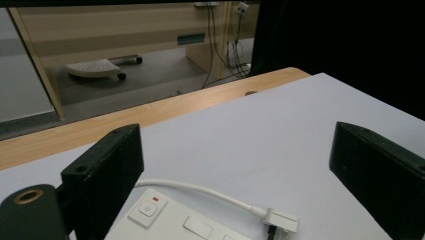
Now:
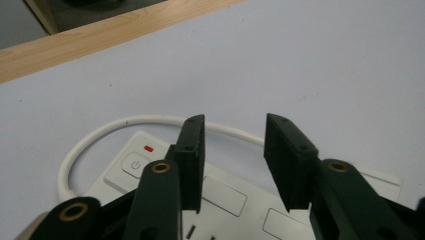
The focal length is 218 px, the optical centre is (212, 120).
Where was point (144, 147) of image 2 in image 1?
[153, 198]
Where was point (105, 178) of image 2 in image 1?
[128, 216]
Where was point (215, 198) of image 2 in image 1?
[193, 229]
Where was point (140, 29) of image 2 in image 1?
[147, 118]
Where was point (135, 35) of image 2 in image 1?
[144, 123]
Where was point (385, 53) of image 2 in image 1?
[307, 142]
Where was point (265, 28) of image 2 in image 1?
[232, 123]
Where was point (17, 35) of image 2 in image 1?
[25, 106]
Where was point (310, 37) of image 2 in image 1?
[261, 130]
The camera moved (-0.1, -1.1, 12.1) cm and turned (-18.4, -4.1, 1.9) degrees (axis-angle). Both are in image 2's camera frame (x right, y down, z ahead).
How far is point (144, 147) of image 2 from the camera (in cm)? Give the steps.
Match in image 1: (153, 198)
Lens distortion: small
Corrected for the turn = (153, 198) rotated by (18.4, 4.1, -1.9) degrees = (174, 126)
Shift in x = 174 - 144 = 30 px
Pixels from centre = 174 - 212 = -38 px
Depth = (focal length × move right - pixels from centre × move ahead) / shift = (218 × (-0.1) - (-38) × 12.1) / 30 = (-21.8 - (-459.8)) / 30 = 438 / 30 = 14.6 cm
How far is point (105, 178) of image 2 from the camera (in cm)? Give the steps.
Match in image 1: (128, 216)
Lens distortion: small
Corrected for the turn = (128, 216) rotated by (18.4, 4.1, -1.9) degrees = (153, 141)
Shift in x = 153 - 105 = 48 px
Pixels from centre = 153 - 212 = -59 px
Depth = (focal length × move right - pixels from centre × move ahead) / shift = (218 × (-0.1) - (-59) × 12.1) / 48 = (-21.8 - (-713.9)) / 48 = 692.1 / 48 = 14.4 cm
